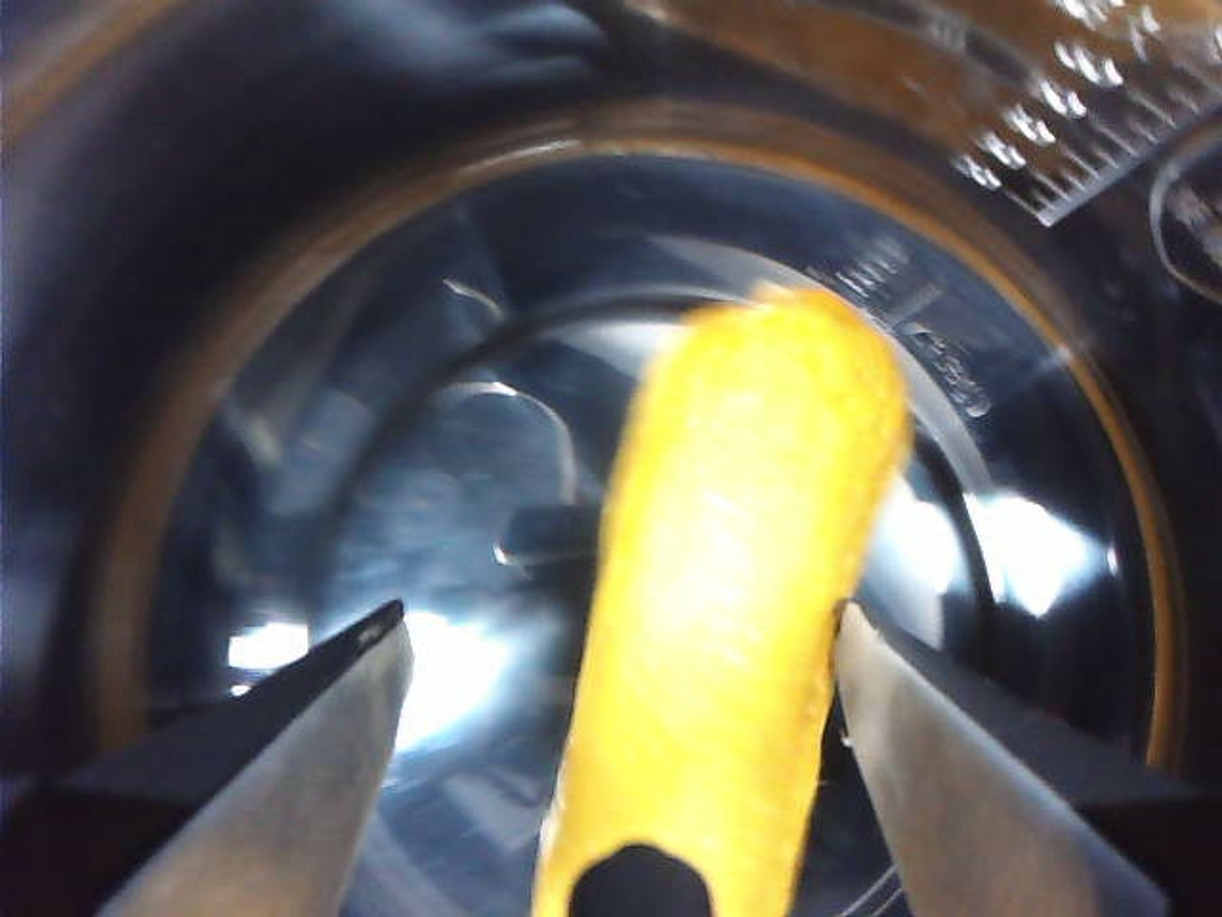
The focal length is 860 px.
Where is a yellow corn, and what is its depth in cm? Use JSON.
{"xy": [737, 633], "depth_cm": 11.9}
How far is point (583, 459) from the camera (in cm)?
17.1
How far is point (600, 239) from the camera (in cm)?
16.5
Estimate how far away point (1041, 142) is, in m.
0.127
